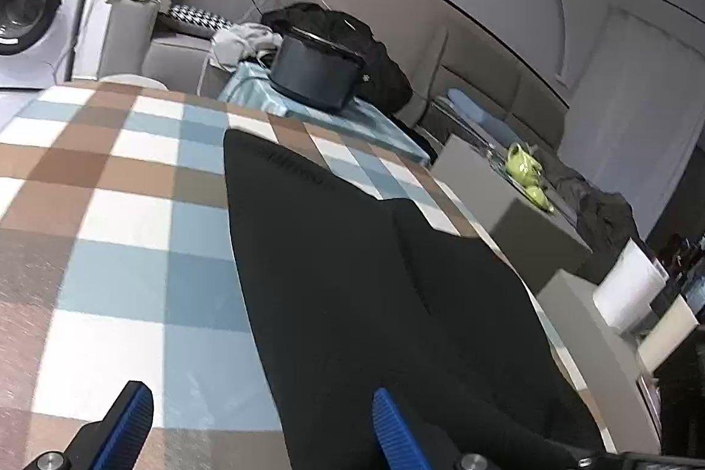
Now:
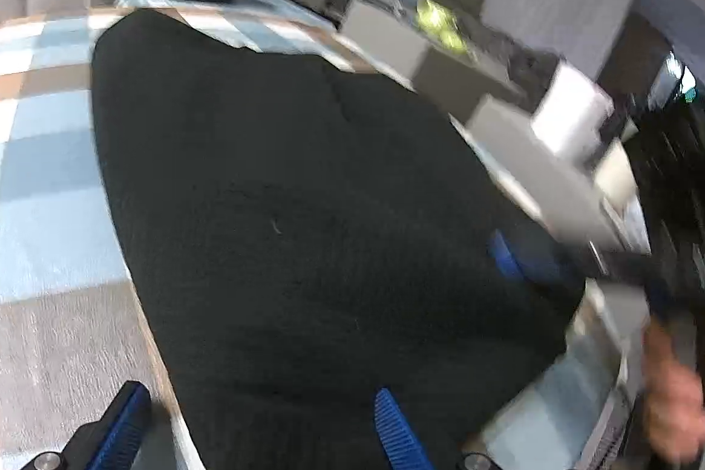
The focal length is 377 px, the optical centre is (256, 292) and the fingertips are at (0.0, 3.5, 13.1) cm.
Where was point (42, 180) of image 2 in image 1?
[204, 310]
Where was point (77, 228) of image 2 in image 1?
[238, 372]
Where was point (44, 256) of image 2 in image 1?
[214, 392]
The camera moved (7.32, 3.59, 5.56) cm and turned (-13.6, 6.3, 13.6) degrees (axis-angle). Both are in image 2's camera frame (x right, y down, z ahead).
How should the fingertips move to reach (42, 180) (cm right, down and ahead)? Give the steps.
In image 1: (204, 310)
Lens distortion: too large to triangulate
Depth ≈ 21.5 cm
Right of the camera ≈ -14.3 cm
Down from the camera ≈ -7.5 cm
From the fingertips = (right, down, depth) − fingertips = (-14.3, -7.5, 21.5) − (0.0, 3.5, 13.1) = (-14.3, -11.0, 8.4) cm
Is that point where the fingertips would close? no
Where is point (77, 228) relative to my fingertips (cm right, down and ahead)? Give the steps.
In image 1: (238, 372)
Lens distortion: too large to triangulate
Depth ≈ 20.0 cm
Right of the camera ≈ -10.4 cm
Down from the camera ≈ -3.7 cm
From the fingertips = (right, down, depth) − fingertips = (-10.4, -3.7, 20.0) − (0.0, 3.5, 13.1) = (-10.4, -7.2, 6.9) cm
Is that point where the fingertips would close? no
